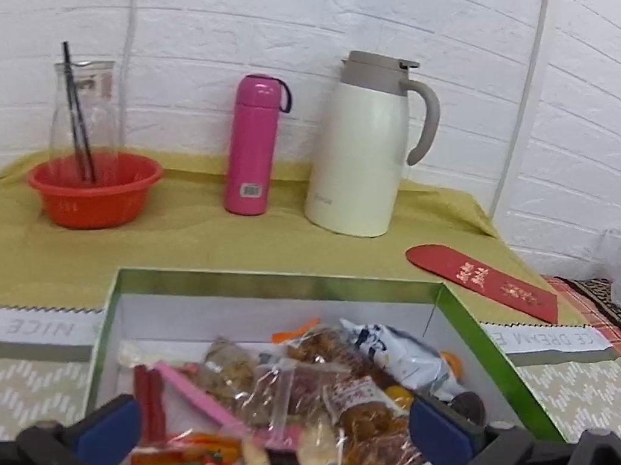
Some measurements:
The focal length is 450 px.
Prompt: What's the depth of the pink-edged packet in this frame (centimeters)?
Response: Roughly 27.7 centimetres

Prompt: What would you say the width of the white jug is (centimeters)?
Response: Roughly 14.2 centimetres

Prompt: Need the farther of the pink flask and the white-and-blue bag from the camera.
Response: The pink flask

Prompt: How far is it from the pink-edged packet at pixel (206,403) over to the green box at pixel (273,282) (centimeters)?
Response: Roughly 11.3 centimetres

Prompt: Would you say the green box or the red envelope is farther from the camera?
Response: The red envelope

